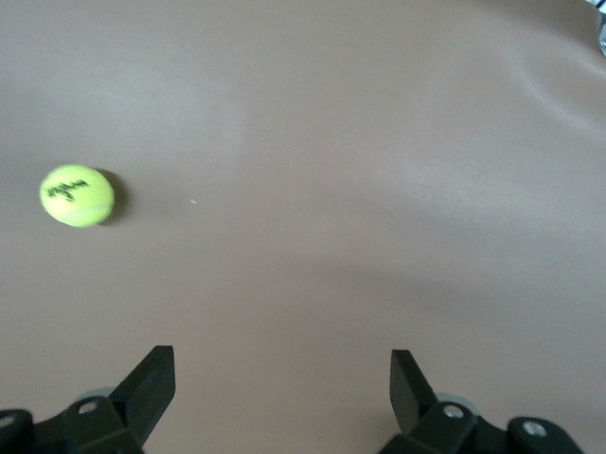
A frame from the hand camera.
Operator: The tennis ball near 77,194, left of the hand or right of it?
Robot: Left
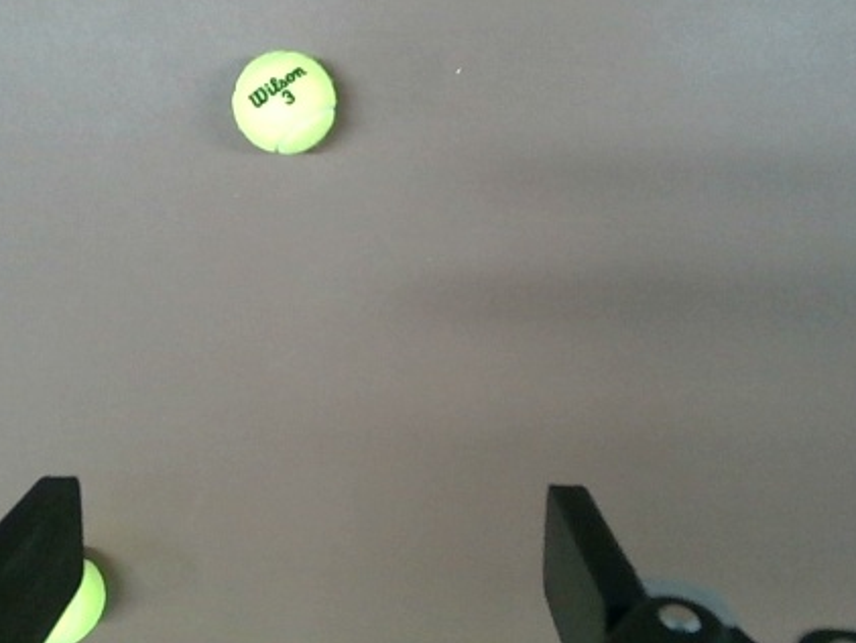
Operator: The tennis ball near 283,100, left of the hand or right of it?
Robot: Left
